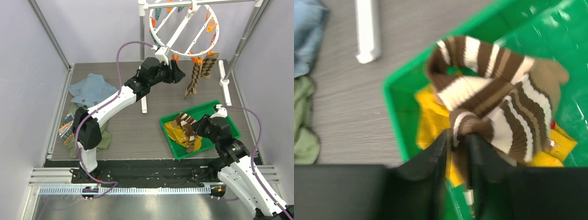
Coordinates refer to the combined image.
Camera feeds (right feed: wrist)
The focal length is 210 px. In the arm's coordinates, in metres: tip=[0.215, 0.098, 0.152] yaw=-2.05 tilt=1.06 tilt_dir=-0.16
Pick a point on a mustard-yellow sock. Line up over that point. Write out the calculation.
Mustard-yellow sock: at (426, 122)
Where the gripper would land: (458, 136)
Offset right in the image ≈ -0.120 m
Offset up in the image ≈ 0.016 m
Image right, in the arm's axes = (cos(yaw), sin(yaw)) = (cos(-2.05), sin(-2.05)) = (-0.461, -0.887)
Image up, in the arm's axes = (-sin(yaw), cos(yaw)) = (0.887, -0.461)
Move = offset right · image right + offset up · image up = -0.120 · (-0.461, -0.887) + 0.016 · (0.887, -0.461) = (0.070, 0.099) m
Target = tip + move = (0.215, 0.098) + (0.070, 0.099) = (0.285, 0.197) m
Distance to move = √(0.070² + 0.099²) = 0.121 m
Lined up already (within 0.02 m)? 0.121 ≥ 0.02, so no
